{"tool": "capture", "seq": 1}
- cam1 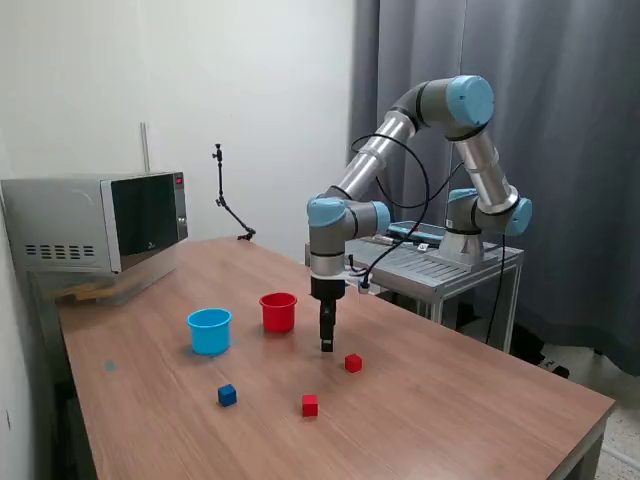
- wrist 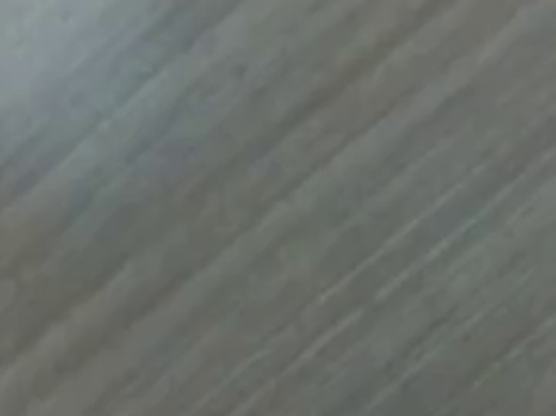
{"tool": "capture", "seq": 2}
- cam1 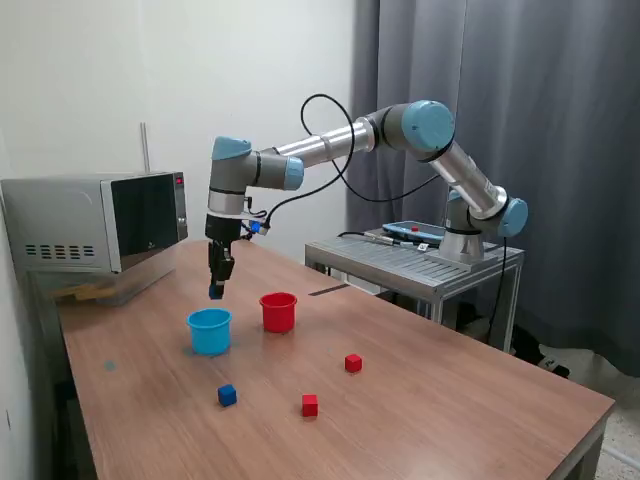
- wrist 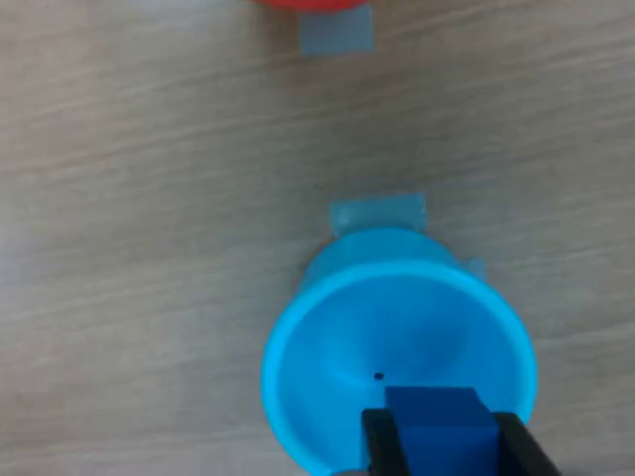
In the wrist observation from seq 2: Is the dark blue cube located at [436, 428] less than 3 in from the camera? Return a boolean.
False
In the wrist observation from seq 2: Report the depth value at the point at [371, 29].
About 10.2 in
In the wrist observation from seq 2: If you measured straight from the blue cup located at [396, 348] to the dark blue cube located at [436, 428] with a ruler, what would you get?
About 6.0 in
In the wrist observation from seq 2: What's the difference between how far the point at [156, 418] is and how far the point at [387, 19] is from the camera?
About 2.4 in
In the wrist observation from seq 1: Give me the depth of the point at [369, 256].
About 6.4 in
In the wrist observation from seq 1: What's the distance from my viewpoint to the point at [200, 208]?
About 6.4 in
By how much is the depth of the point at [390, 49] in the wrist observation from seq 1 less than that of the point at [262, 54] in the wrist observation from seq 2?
4.1 in
